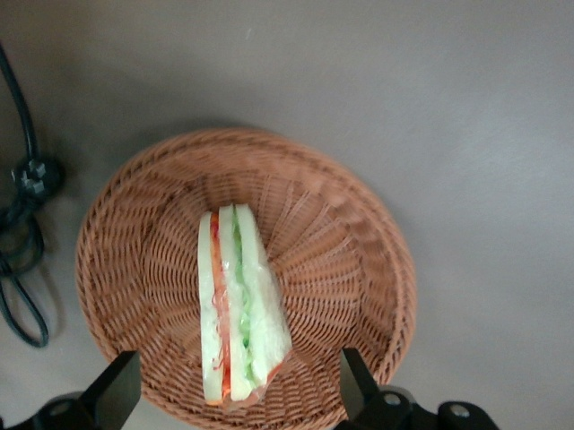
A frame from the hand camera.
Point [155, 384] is 0.045 metres above the table.
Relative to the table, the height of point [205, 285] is 0.074 metres.
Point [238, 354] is 0.113 metres above the table.
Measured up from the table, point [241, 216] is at 0.031 metres.
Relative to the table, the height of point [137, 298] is 0.017 metres.
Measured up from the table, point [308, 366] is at 0.016 metres.
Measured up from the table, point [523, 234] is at 0.000 metres.
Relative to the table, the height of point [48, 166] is 0.016 metres.
